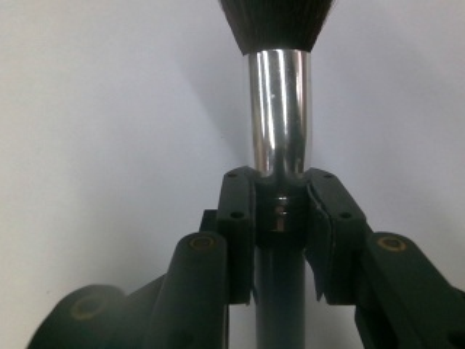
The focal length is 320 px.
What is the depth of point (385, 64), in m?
0.165
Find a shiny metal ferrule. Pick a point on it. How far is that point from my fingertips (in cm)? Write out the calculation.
Where the fingertips would meet: pixel (274, 192), depth ≈ 11.2 cm
Shiny metal ferrule: pixel (278, 67), depth ≈ 7.3 cm
Ahead = object depth - fingertip depth = 7.3 - 11.2 = -3.9 cm
Right of the fingertips ≈ -0.2 cm
Down from the fingertips ≈ -3.1 cm
Total distance = √(ahead² + right² + down²) = √((-3.9)² + (-0.2)² + (-3.1)²) = 5.0 cm
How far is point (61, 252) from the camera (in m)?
0.159
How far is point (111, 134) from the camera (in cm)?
16.8
